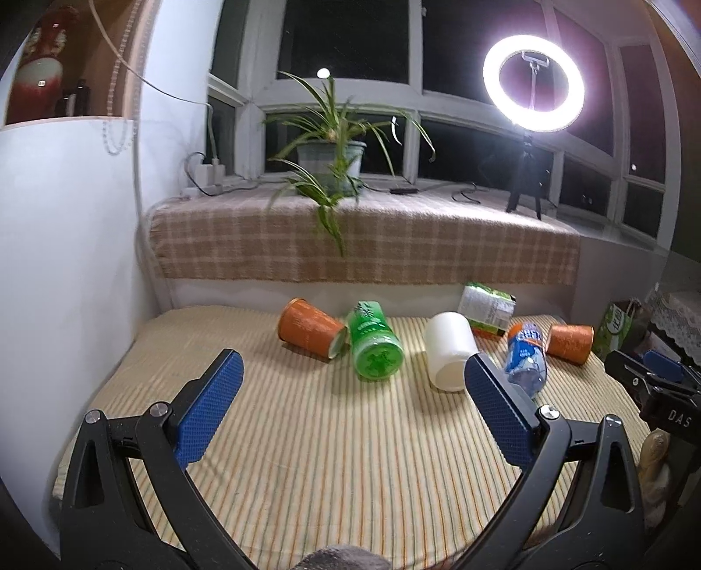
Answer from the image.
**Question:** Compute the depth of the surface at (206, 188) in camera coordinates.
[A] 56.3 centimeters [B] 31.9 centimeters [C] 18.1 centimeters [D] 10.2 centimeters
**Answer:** A

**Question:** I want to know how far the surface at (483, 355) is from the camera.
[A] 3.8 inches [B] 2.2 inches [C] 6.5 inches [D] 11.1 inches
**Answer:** A

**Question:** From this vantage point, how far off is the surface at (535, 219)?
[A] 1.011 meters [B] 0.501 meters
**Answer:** B

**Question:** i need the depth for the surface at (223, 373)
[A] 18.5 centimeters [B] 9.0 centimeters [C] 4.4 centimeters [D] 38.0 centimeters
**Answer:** B

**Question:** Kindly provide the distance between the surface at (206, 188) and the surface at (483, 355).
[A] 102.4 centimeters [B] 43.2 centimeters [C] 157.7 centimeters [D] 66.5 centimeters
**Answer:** D

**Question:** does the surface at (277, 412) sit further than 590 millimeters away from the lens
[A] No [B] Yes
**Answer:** A

